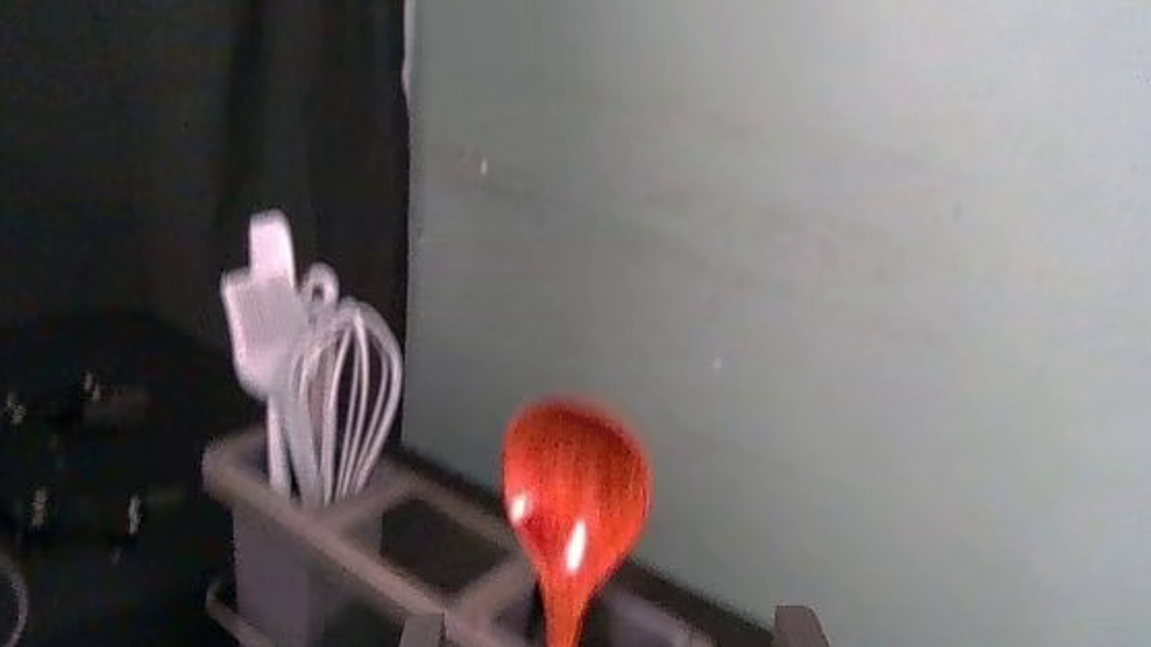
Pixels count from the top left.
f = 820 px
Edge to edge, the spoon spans 5 cm.
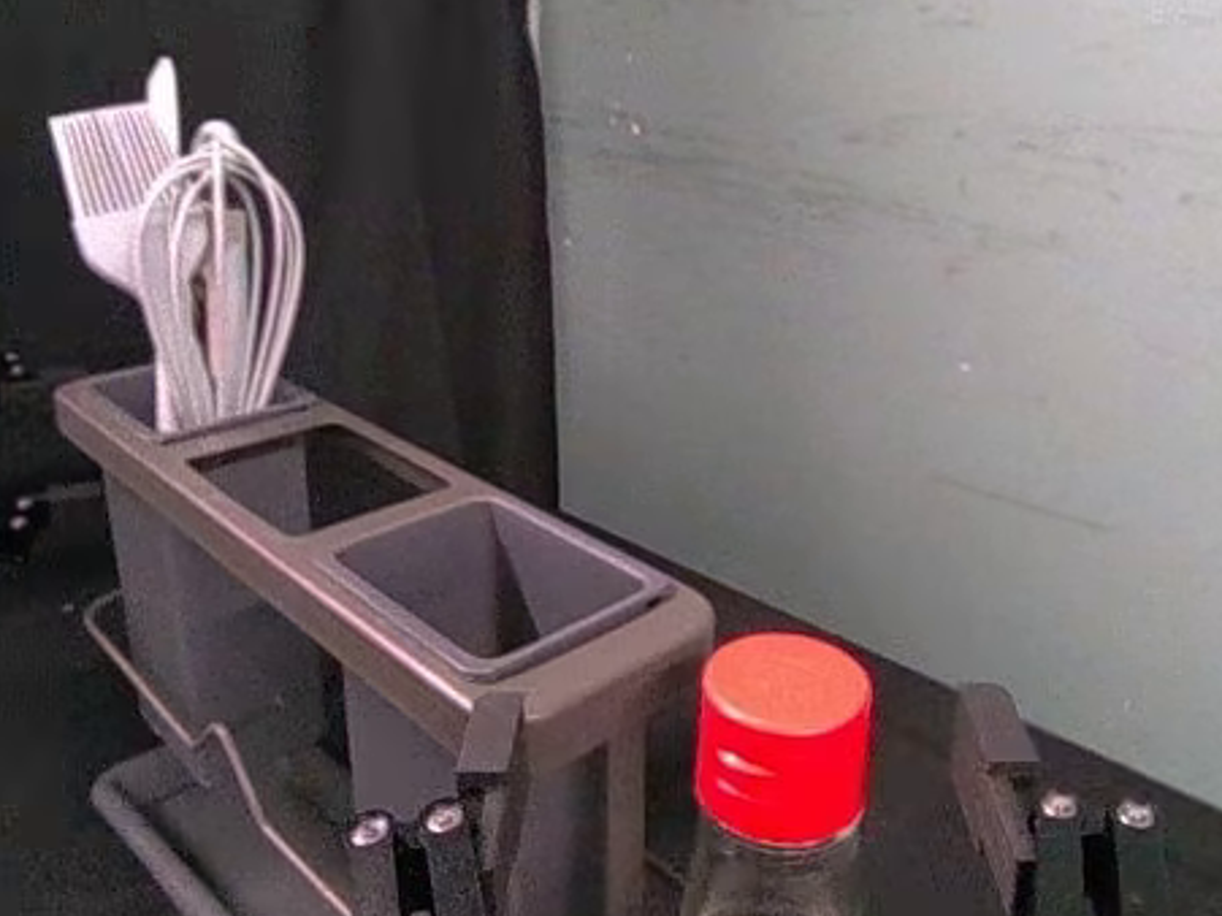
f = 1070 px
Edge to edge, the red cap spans 3 cm.
